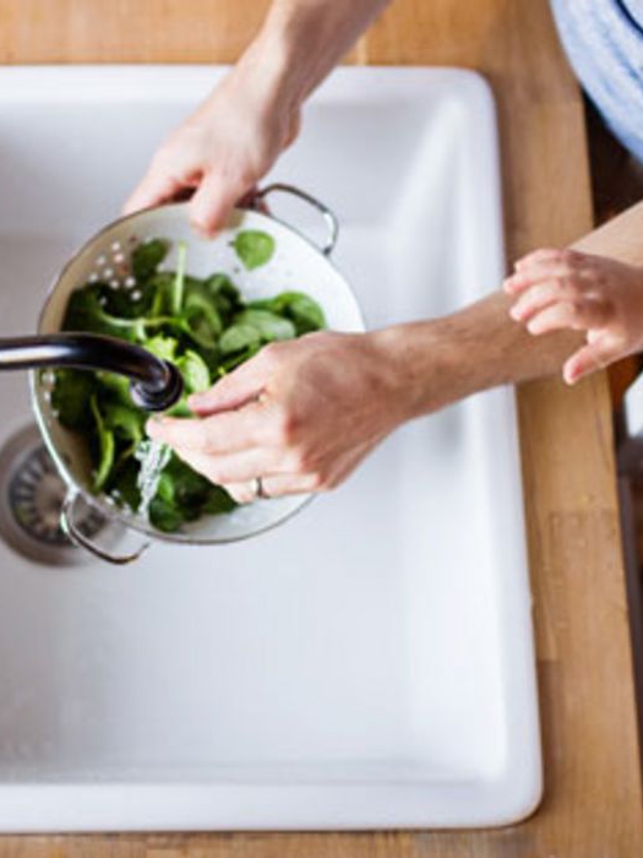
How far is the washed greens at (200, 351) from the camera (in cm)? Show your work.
Endpoints: (259, 230), (126, 512)
Physical size ≈ 25.5 cm
Size in pixels = √((259 - 126)² + (512 - 230)²) = 312 px
Focal length ≈ 1180 px
Depth = focal length × physical size / size in pixels = 1180 × 25.5 / 312 = 96.4 cm
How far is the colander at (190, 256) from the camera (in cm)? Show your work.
Endpoints: (185, 201), (185, 545)
Physical size ≈ 27.9 cm
Size in pixels = 545 - 201 = 344 px
Depth = focal length × physical size / size in pixels = 1180 × 27.9 / 344 = 95.7 cm
